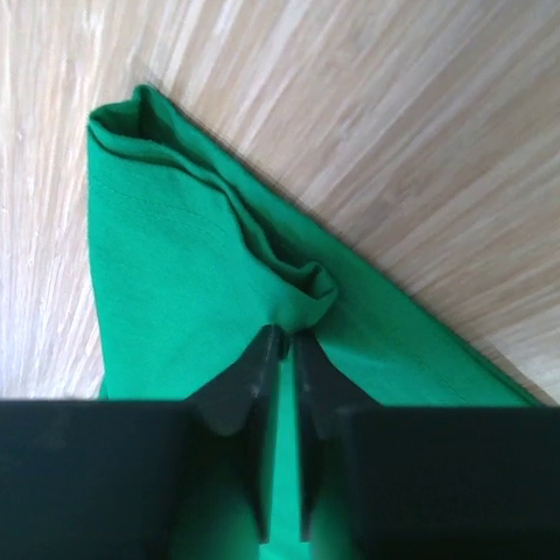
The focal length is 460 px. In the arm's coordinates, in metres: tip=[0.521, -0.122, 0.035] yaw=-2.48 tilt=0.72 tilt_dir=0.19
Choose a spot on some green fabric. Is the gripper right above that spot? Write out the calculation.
Green fabric: pixel (203, 257)
Going straight down, the gripper lands at: (311, 312)
Offset right in the picture ≈ -0.046 m
Offset up in the picture ≈ 0.009 m
Picture right, in the arm's axes = (cos(yaw), sin(yaw)) = (cos(-2.48), sin(-2.48)) = (-0.789, -0.614)
Picture up, in the arm's axes = (-sin(yaw), cos(yaw)) = (0.614, -0.789)
Move = offset right · picture right + offset up · picture up = -0.046 · (-0.789, -0.614) + 0.009 · (0.614, -0.789) = (0.042, 0.021) m
Goal = tip + move = (0.521, -0.122) + (0.042, 0.021) = (0.563, -0.101) m
Distance to move = √(0.042² + 0.021²) = 0.047 m
Lined up (within 0.02 m)? 0.047 ≥ 0.02, so no
